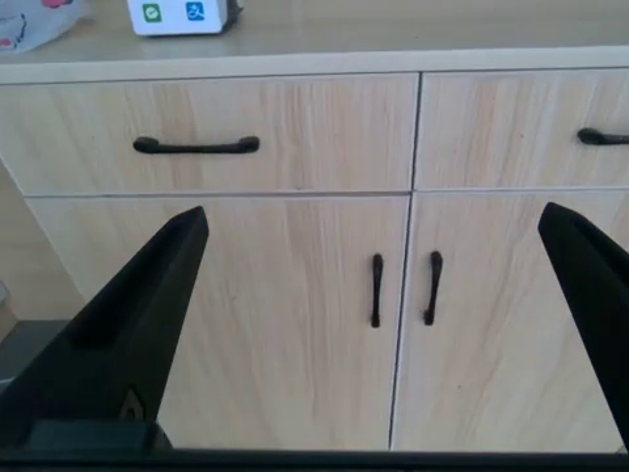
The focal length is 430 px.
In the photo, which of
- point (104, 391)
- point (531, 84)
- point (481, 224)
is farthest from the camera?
point (481, 224)

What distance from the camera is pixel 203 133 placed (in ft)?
1.45

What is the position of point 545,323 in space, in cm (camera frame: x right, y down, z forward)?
(35.9, 13.6, 63.3)

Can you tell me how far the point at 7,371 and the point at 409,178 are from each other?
1409 millimetres

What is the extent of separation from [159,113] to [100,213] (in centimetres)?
17.5

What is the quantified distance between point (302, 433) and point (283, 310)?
1.424 feet

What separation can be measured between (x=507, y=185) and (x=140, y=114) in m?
0.40

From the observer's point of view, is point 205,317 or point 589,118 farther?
point 205,317

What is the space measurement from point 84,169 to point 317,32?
0.30m

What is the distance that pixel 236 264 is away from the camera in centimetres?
57.6

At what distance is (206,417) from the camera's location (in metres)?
0.90

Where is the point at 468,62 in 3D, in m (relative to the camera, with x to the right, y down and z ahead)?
(0.138, -0.156, 0.371)

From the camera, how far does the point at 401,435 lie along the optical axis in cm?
92.6

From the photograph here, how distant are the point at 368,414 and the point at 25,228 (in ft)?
3.41

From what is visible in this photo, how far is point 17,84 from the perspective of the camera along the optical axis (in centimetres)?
42.5

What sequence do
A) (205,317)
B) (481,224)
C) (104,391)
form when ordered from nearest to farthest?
1. (104,391)
2. (481,224)
3. (205,317)

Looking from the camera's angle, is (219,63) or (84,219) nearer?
(219,63)

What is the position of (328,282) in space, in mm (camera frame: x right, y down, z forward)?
(19, 64, 585)

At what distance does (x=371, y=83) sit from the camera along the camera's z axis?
0.39m

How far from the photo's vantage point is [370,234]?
51.8cm

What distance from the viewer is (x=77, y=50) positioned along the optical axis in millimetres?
438

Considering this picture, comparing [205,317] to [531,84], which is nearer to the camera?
[531,84]

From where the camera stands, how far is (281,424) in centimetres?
90.0
